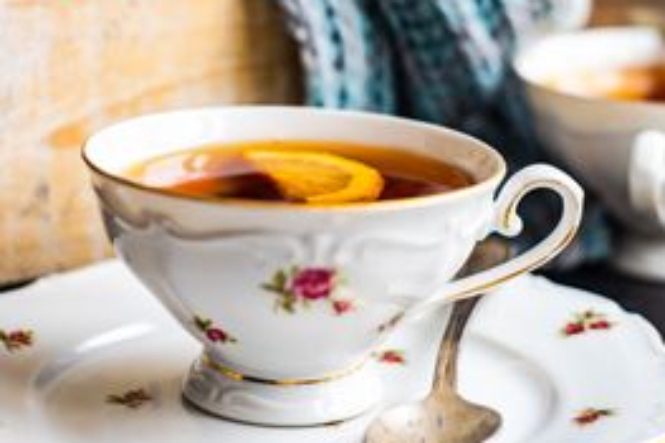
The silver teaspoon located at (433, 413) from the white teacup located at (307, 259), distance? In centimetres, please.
roughly 5.0 centimetres
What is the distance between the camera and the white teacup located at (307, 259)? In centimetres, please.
Its depth is about 52.0 centimetres.
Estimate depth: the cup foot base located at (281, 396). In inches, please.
Around 21.5 inches.
